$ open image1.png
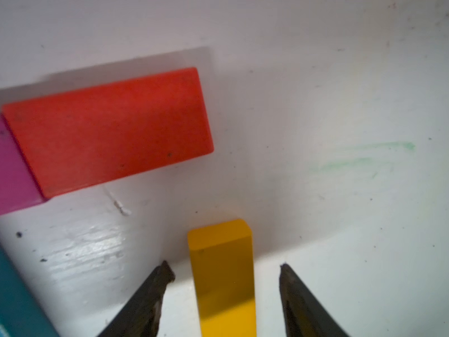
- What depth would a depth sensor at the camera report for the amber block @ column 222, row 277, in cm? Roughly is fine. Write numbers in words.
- eight centimetres
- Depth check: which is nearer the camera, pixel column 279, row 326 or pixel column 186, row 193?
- pixel column 186, row 193
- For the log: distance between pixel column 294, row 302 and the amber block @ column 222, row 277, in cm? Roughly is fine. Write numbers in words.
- three centimetres
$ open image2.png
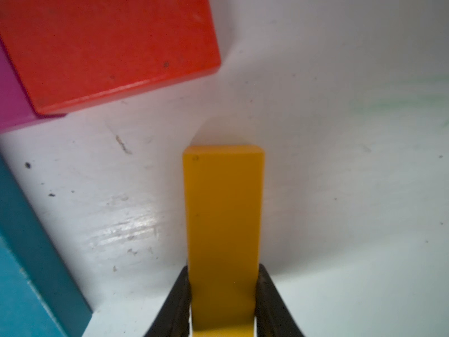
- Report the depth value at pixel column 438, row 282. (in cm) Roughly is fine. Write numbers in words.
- eleven centimetres
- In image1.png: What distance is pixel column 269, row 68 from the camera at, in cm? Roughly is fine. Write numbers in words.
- eight centimetres
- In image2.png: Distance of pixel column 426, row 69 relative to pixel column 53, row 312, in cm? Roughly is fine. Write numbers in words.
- eighteen centimetres
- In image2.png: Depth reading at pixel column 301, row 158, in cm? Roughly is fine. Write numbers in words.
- eight centimetres
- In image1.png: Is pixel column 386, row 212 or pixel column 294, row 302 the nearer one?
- pixel column 294, row 302
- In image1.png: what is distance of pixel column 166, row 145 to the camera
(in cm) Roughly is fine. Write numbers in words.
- seven centimetres
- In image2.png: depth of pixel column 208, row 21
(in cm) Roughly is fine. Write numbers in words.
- five centimetres
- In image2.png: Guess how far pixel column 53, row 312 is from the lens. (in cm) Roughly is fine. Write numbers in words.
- eight centimetres
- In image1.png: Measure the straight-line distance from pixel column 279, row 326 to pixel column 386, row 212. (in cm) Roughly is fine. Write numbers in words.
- ten centimetres
